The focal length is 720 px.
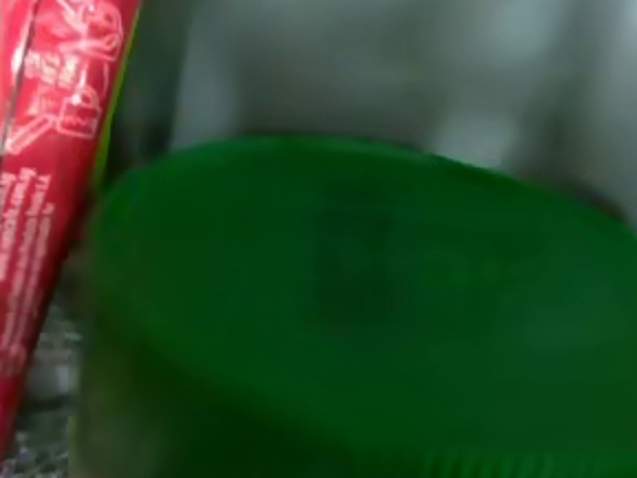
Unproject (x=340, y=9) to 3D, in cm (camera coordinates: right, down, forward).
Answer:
(0.3, -3.0, 9.7)

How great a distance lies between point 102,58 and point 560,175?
68 millimetres

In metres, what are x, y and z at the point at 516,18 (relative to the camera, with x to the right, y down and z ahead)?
(0.028, -0.031, 0.100)

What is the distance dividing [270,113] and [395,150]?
18 mm

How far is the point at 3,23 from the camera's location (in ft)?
0.244

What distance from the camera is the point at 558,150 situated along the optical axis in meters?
0.109

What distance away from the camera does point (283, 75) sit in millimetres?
99

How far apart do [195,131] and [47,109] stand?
2.4cm

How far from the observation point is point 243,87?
99 millimetres

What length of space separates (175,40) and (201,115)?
0.034 feet

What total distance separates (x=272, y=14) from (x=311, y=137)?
0.017 m

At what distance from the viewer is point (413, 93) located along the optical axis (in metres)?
0.103

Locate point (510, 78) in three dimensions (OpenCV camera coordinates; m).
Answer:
(0.028, -0.023, 0.104)

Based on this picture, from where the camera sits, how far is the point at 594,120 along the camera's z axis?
10.5cm

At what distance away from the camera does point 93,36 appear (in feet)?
0.268

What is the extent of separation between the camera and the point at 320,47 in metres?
0.099

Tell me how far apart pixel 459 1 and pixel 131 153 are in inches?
1.94

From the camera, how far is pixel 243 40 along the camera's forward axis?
9.7cm
